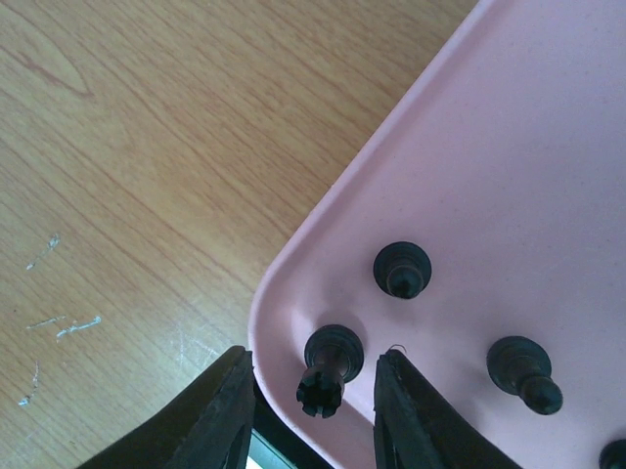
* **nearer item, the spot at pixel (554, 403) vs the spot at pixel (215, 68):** The spot at pixel (554, 403)
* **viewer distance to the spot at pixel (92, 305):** 0.136 meters
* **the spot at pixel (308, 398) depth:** 0.090 meters
